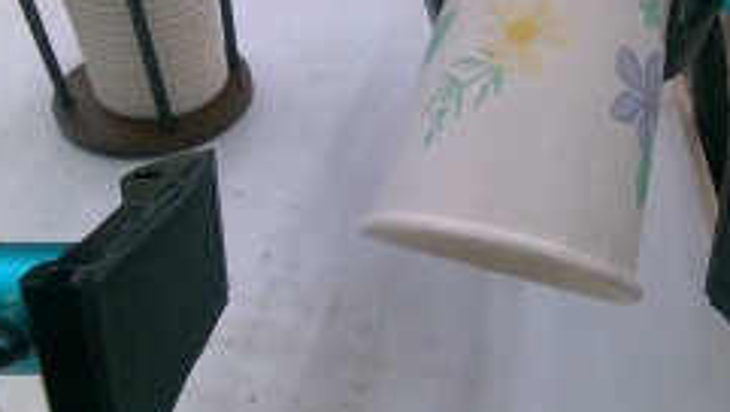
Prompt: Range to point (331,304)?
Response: It's about 27.7 cm away.

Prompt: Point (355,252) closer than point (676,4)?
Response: No

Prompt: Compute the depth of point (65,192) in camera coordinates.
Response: The depth is 33.0 cm.

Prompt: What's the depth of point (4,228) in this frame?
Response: 31.3 cm.

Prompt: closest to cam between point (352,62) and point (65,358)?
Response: Point (65,358), by the look of it.

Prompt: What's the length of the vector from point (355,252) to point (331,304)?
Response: ~3.0 cm

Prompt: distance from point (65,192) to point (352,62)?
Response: 18.1 cm or so.

